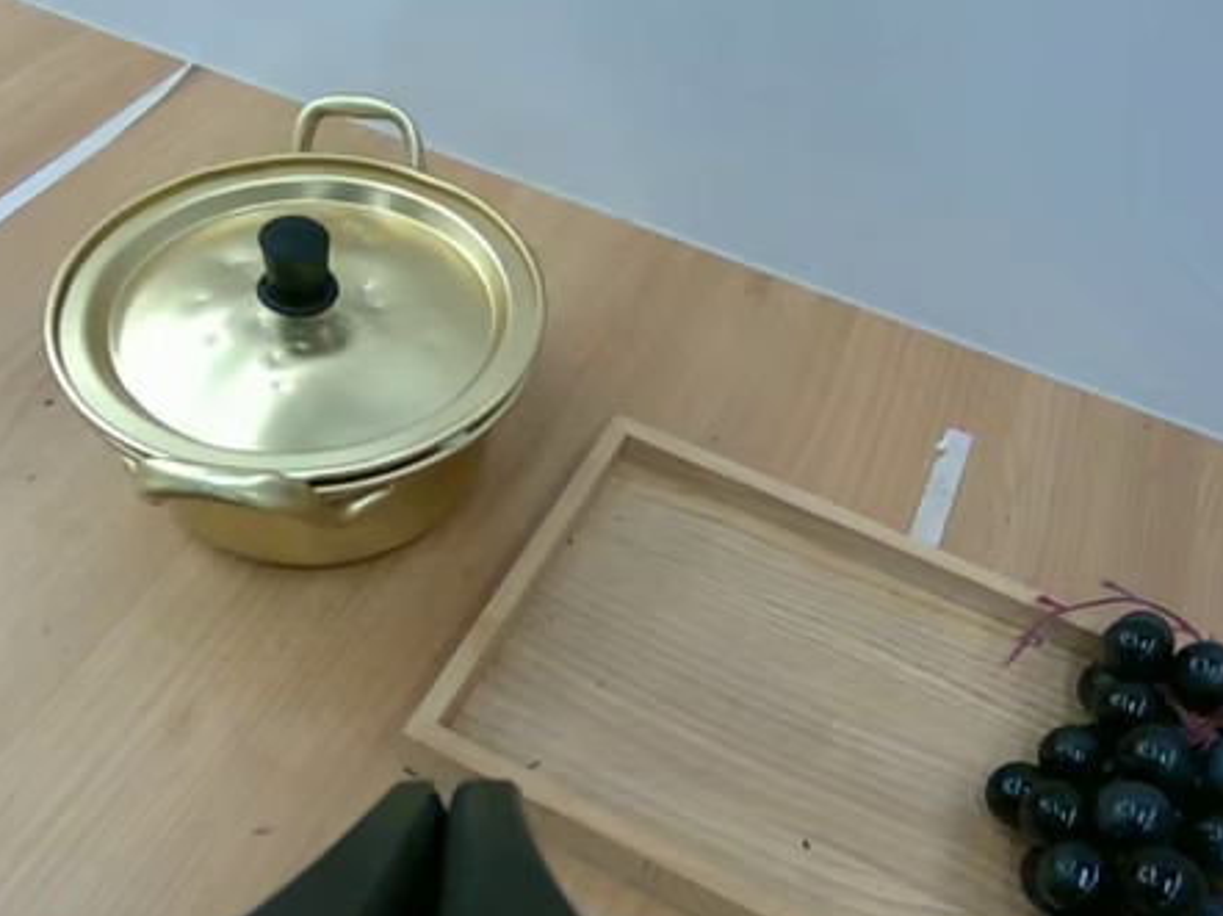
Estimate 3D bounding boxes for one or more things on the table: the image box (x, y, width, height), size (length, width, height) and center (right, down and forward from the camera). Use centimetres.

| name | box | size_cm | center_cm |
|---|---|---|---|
| gold pot | [47, 97, 498, 470] | [16.6, 16.5, 10.1] | [-11.1, -3.8, 39.7] |

